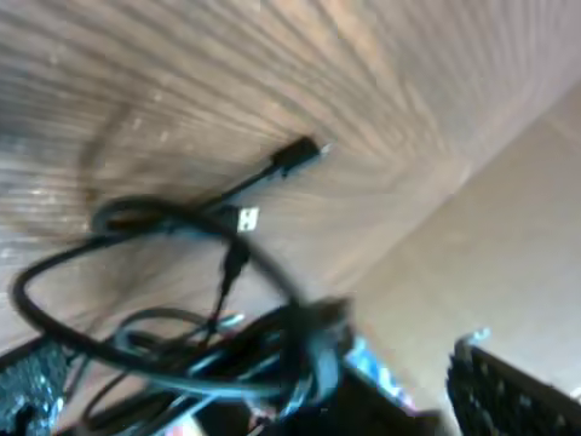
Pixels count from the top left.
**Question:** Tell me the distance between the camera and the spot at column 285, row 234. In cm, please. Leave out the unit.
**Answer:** 29.1

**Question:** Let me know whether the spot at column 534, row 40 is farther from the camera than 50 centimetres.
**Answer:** No

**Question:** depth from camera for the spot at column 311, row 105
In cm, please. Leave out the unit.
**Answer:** 17.1

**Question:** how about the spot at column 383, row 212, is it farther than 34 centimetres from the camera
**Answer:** Yes

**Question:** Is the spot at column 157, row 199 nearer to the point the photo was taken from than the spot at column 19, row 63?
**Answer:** No

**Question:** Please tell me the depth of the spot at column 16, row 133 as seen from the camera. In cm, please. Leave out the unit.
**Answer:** 8.9

